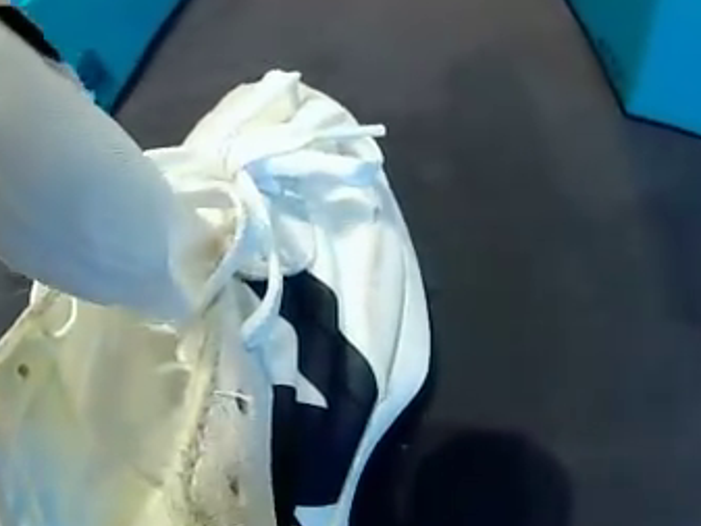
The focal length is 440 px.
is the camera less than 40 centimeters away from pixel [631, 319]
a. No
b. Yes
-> b
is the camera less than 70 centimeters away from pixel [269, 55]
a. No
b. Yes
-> b
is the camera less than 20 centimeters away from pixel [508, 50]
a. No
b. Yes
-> a
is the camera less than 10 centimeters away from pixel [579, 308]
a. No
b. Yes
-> a
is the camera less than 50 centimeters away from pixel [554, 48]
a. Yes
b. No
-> a
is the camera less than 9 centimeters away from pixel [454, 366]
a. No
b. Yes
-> a
